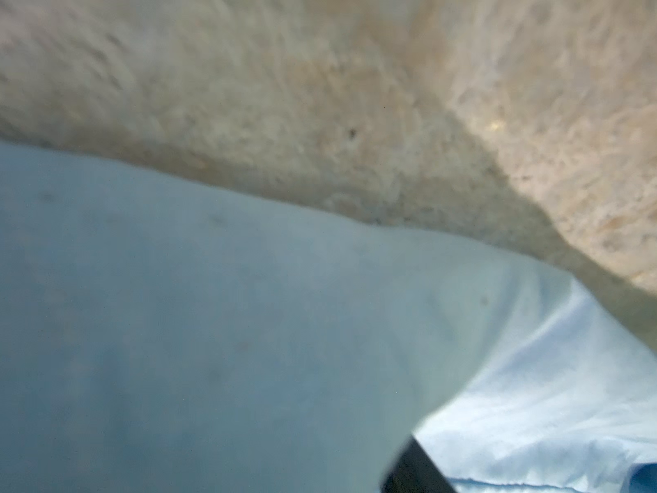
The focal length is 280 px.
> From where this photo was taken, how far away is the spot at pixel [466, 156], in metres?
I'd say 0.063 metres.
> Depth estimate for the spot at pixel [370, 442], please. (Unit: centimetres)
Roughly 5.6 centimetres.
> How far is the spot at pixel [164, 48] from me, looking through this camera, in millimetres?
Approximately 39 millimetres.
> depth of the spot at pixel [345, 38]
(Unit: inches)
Its depth is about 1.8 inches.
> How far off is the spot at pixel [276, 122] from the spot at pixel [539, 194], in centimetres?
Close to 6.9 centimetres.
